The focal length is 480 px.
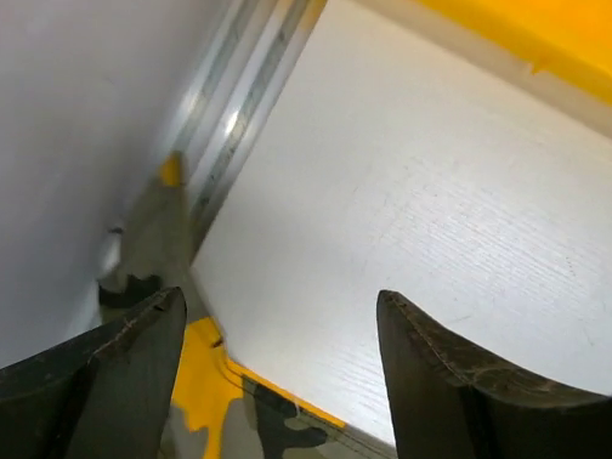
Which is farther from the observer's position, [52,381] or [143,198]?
[143,198]

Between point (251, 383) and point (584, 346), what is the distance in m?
0.217

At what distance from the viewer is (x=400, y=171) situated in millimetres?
301

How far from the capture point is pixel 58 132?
21.0 cm

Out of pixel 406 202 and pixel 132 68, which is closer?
pixel 132 68

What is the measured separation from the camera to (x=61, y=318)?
31.2 centimetres

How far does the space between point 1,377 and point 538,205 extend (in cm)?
30.0

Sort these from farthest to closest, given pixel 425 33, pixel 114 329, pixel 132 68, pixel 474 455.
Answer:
pixel 425 33 > pixel 132 68 > pixel 114 329 > pixel 474 455

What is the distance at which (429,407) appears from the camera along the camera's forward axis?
0.285ft

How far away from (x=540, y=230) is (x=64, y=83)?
276 mm

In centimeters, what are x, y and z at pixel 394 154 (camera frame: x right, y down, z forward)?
(5.5, -4.6, 30.1)

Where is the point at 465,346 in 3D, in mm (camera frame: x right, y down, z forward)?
(32, 24, 96)

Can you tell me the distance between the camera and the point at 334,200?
0.304 metres

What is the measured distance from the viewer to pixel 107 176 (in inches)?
10.93

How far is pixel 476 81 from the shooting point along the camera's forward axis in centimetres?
29.6

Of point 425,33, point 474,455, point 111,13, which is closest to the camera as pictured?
point 474,455

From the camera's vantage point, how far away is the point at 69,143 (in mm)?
222

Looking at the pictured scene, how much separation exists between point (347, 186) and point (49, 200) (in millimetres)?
169

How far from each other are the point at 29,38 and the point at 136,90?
9.5cm

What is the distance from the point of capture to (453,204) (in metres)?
0.302

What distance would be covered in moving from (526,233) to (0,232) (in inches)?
11.38

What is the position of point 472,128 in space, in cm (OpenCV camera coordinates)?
(10.3, -6.2, 29.8)
